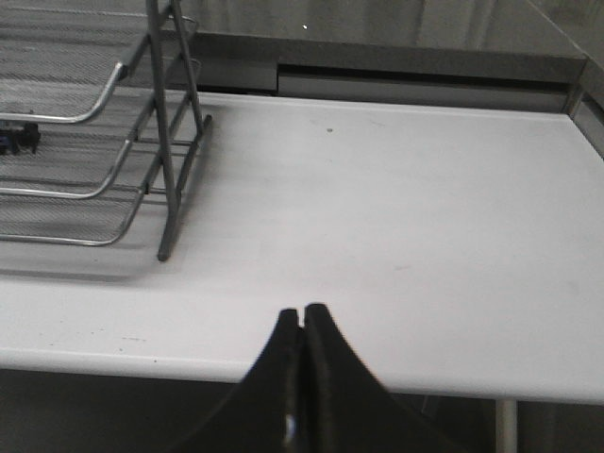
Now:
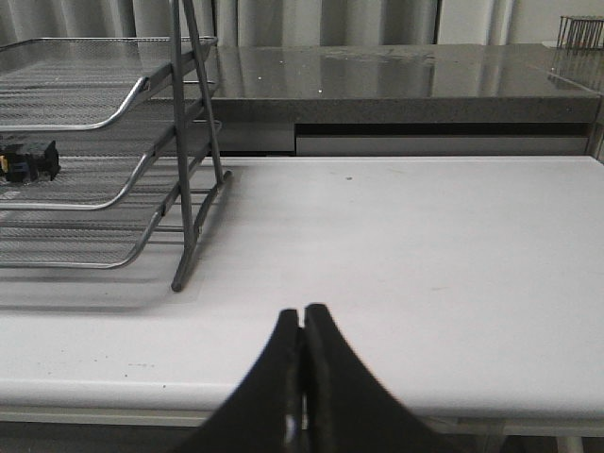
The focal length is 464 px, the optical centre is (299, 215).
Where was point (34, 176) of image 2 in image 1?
[16, 149]
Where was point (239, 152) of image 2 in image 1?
[220, 87]
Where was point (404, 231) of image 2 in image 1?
[377, 199]
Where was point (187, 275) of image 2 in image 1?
[171, 243]
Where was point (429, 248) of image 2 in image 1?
[399, 220]
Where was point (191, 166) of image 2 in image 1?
[172, 127]
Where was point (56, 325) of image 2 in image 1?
[51, 293]
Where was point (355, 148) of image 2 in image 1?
[338, 92]
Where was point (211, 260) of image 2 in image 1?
[194, 226]
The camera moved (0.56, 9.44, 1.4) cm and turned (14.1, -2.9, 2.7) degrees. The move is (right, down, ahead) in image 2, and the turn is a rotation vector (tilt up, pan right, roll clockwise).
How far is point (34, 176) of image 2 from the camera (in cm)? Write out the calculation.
Same point in image 1: (16, 149)
Lens distortion: small
With the camera's turn undone = (16, 149) rotated by (-14.1, 2.9, -2.7) degrees = (48, 277)
Disparity in y = 277 - 176 = 101 px
Pixels from centre = 277 - 215 = 62 px
Depth = (focal length * move down - pixels from centre * move ahead) / disparity = (464 * 9.44 - 62 * 1.4) / 101 = (4380.16 - 86.8) / 101 = 4293.36 / 101 = 42.5 cm
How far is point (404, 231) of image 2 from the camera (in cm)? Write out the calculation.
Same point in image 1: (377, 199)
Lens distortion: small
With the camera's turn undone = (377, 199) rotated by (-14.1, 2.9, -2.7) degrees = (405, 311)
Disparity in y = 311 - 231 = 80 px
Pixels from centre = 311 - 215 = 96 px
Depth = (focal length * move down - pixels from centre * move ahead) / disparity = (464 * 9.44 - 96 * 1.4) / 80 = (4380.16 - 134.4) / 80 = 4245.76 / 80 = 53.1 cm
